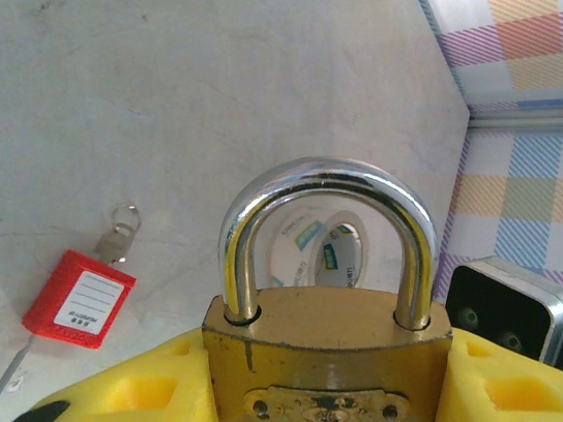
### Were the photo printed and hung upside down on a wall, which of the brass padlock or the steel shackle would be seen nearer the floor?
The steel shackle.

### Reading this image like a line of English text, which would you reach first, the red tag near <79, 299> or the steel shackle?
The red tag.

### A tray lid slides in from the camera's right side. Which is hidden last: the steel shackle or the red tag near <79, 299>?
The red tag.

### Which of the brass padlock or the white tape roll could the wrist camera touch with a longer straight move?
The white tape roll.

### Suppose the image is mirrored top-to-bottom; is the brass padlock then positioned lower in it than the steel shackle?
No.

